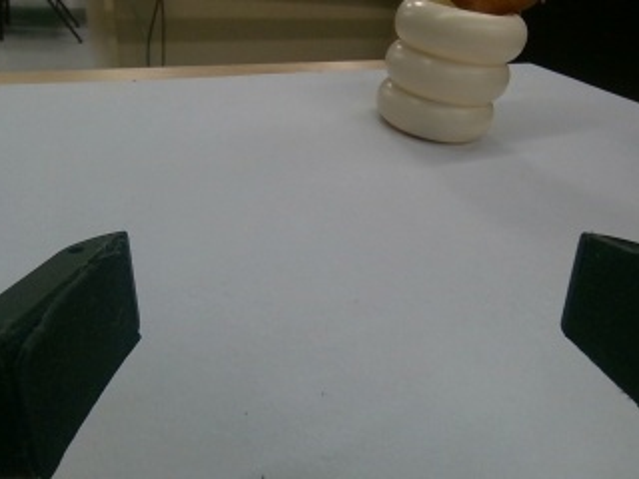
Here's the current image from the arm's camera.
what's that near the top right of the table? a stack of cream-colored rounded rings with something orange-brown on top
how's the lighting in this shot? a bit dim
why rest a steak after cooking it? Resting lets the juices settle so less runs out when you cut it.
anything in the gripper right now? no, it's empty
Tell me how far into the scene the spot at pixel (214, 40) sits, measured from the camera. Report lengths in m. ~1.485 m
